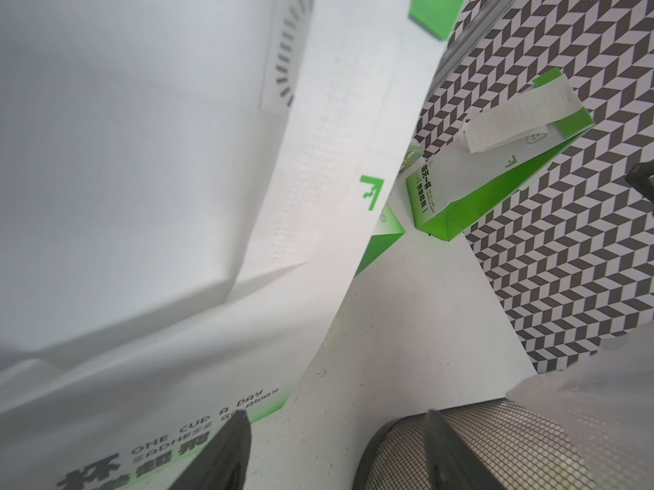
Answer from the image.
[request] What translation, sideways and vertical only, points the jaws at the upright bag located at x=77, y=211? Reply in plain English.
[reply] Shift it 0.050 m to the left and 0.072 m up.
